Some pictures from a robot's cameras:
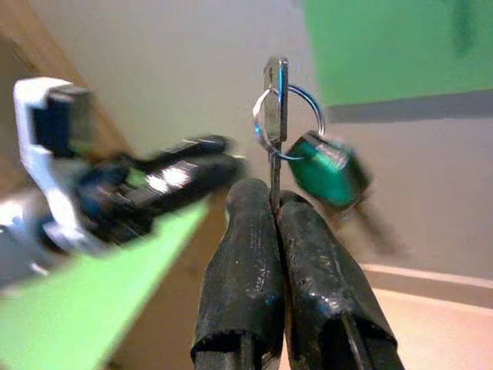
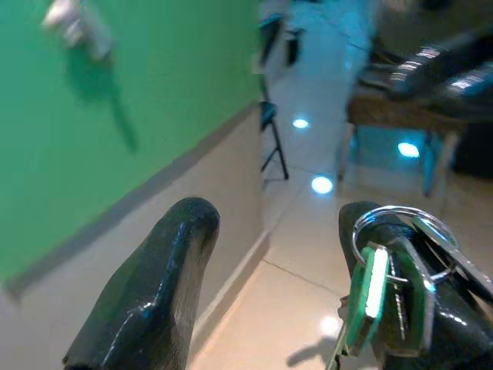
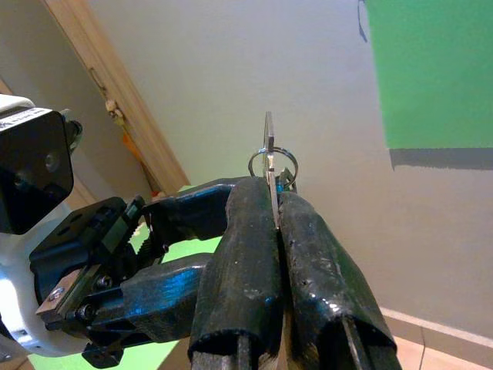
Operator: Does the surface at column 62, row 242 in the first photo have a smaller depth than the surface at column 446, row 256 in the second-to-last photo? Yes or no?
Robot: No.
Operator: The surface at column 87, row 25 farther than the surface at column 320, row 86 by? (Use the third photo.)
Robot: 33.5 cm.
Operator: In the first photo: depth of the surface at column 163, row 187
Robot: 18.2 cm.
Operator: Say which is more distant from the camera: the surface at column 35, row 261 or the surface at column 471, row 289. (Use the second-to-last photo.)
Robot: The surface at column 35, row 261.
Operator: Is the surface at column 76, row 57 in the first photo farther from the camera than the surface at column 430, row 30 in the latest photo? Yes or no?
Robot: Yes.
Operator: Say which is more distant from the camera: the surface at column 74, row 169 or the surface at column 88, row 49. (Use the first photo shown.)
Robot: The surface at column 88, row 49.
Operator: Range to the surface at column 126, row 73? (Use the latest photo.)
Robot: 90.6 cm.
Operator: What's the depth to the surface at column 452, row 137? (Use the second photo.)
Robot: 107.1 cm.
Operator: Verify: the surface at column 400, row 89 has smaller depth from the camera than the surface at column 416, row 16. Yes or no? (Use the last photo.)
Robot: No.
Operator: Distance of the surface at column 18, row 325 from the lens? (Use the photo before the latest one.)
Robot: 39.2 cm.
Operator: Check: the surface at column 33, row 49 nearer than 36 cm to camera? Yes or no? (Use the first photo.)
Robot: No.
